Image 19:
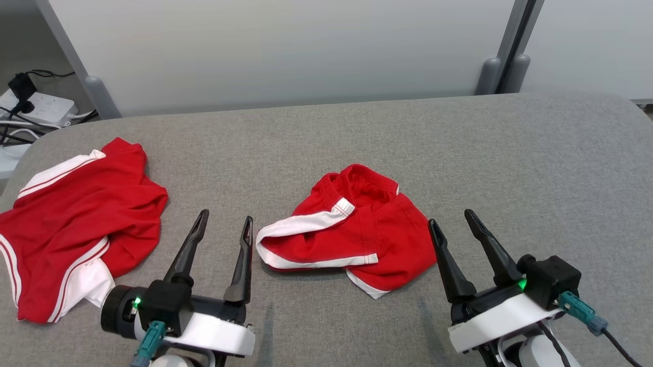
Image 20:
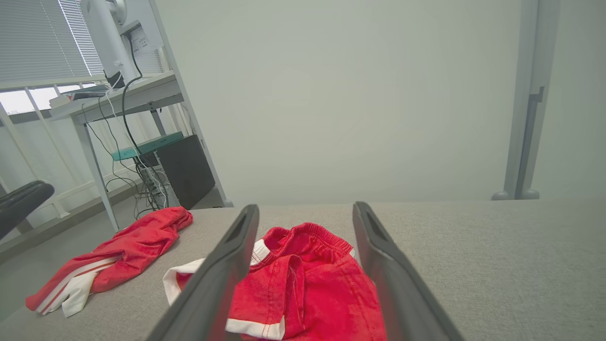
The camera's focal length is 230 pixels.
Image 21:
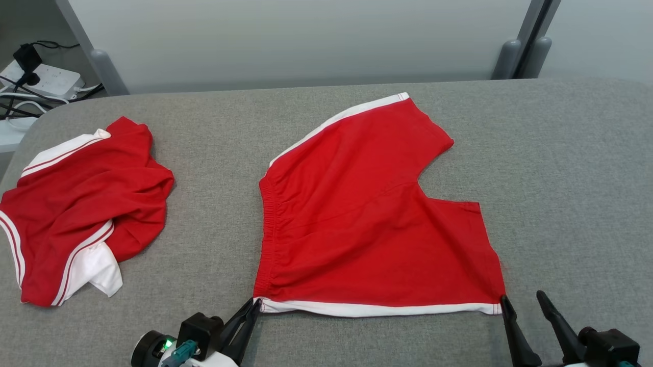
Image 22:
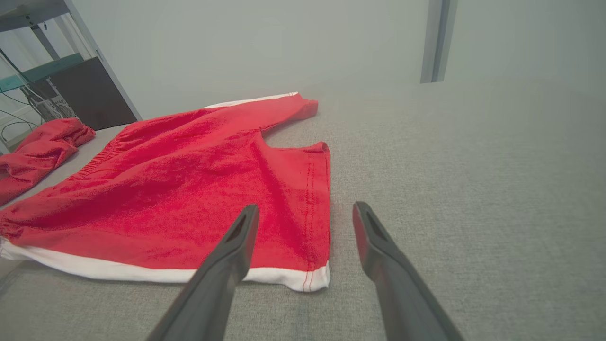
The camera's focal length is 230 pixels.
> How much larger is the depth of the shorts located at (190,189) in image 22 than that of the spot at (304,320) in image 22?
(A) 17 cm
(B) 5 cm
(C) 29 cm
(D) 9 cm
(D)
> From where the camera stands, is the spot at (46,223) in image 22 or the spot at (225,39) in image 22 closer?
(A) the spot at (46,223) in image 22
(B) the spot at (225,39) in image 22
(A)
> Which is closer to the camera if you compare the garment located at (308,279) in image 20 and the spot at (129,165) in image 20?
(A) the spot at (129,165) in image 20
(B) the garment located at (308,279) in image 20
(B)
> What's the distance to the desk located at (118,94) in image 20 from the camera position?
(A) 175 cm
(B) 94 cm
(B)
